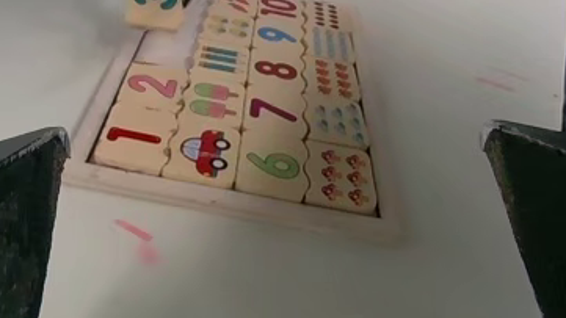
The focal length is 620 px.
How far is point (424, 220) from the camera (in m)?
0.24
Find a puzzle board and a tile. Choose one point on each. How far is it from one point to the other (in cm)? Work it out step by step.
Puzzle board: at (242, 113), depth ≈ 27.3 cm
Tile: at (154, 7), depth ≈ 31.3 cm
Offset in the image plane ≈ 6.7 cm
Depth offset = 31.3 − 27.3 = 4.0 cm
Distance = √(offset in the image plane² + depth offset²) = √(6.7² + 4.0²) = 7.8 cm
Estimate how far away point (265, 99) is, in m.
0.28
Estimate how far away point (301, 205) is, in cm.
23.2
